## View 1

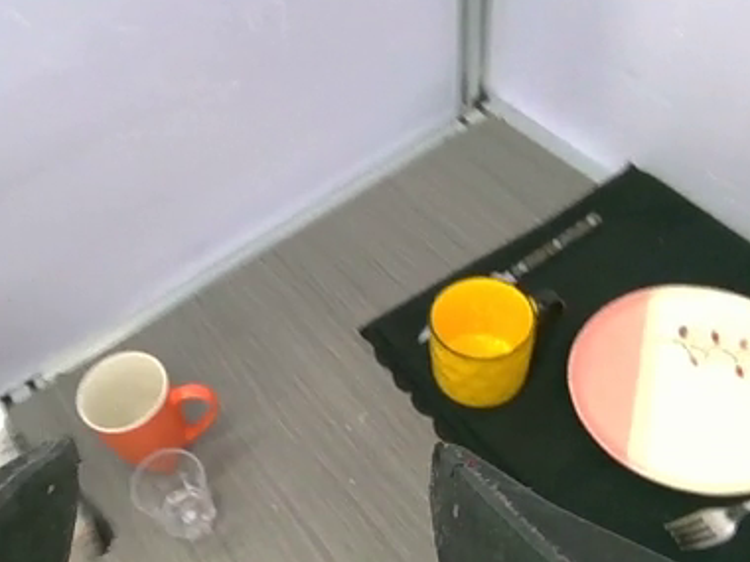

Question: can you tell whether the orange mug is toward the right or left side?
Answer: left

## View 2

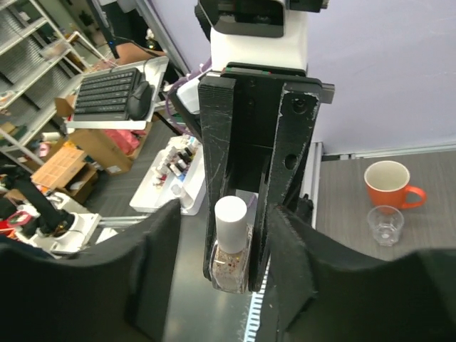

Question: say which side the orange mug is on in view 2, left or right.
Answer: right

